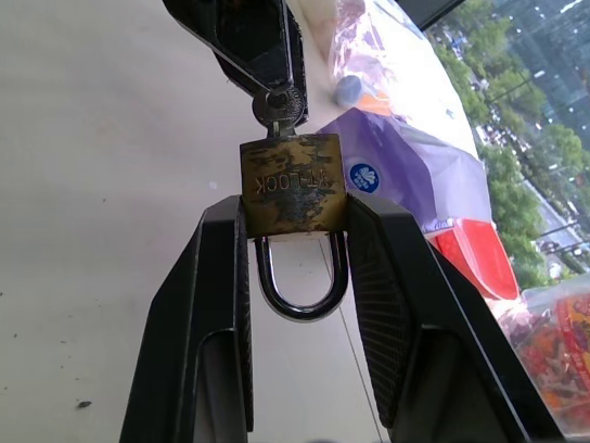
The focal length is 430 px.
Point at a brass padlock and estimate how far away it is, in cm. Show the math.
Location: (292, 178)
Edge pixels: (241, 188), (343, 181)
Size in the image = √((343 - 241)² + (188 - 181)²) = 102 px
Actual size ≈ 2.3 cm
Depth = focal length × actual size / size in the image = 430 × 2.3 / 102 = 9.7 cm
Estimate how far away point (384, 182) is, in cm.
31.3
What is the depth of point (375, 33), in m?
0.459
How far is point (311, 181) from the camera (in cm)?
9.7
